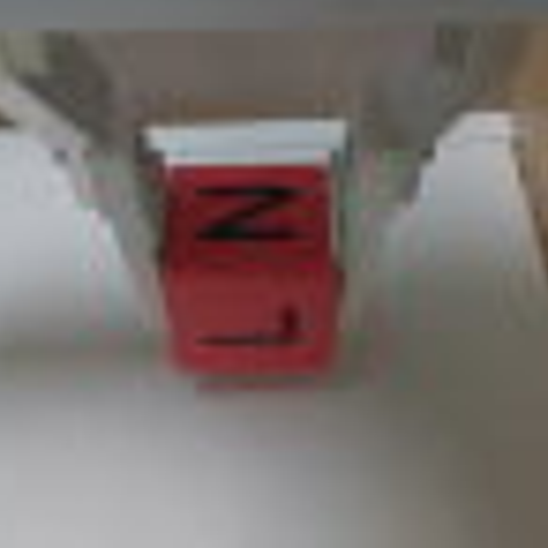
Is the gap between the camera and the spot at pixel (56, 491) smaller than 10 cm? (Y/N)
N
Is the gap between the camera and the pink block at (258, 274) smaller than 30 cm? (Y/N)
Y
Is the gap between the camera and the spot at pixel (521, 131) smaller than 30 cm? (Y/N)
Y
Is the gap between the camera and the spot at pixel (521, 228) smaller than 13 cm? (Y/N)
N
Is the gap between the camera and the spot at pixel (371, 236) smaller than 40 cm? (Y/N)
Y
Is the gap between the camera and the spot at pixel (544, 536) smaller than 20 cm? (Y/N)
Y
